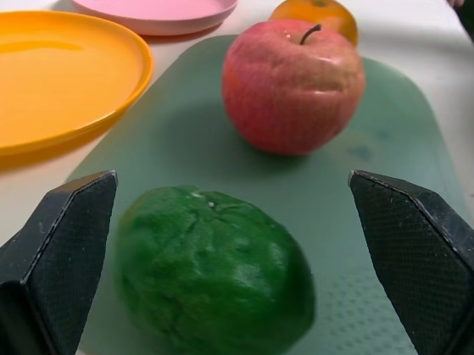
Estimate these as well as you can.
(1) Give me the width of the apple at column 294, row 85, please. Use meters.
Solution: About 0.074 meters.
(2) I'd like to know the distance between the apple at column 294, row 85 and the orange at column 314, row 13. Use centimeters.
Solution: About 12.5 centimeters.
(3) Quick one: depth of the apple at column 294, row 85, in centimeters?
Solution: About 16.5 centimeters.
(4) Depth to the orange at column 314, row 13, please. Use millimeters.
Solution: About 256 millimeters.
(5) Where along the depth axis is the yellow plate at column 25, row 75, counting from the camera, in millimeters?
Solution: About 268 millimeters.
